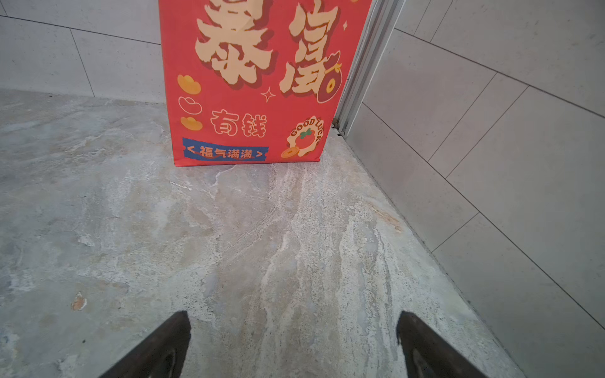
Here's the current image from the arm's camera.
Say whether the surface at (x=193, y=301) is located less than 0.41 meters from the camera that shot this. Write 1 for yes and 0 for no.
1
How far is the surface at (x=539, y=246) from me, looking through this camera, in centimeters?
21.7 centimeters
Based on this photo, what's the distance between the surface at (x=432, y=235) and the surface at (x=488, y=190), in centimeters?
9.3 centimeters
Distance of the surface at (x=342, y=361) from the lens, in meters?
0.165 meters
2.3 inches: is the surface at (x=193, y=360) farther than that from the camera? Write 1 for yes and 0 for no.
1
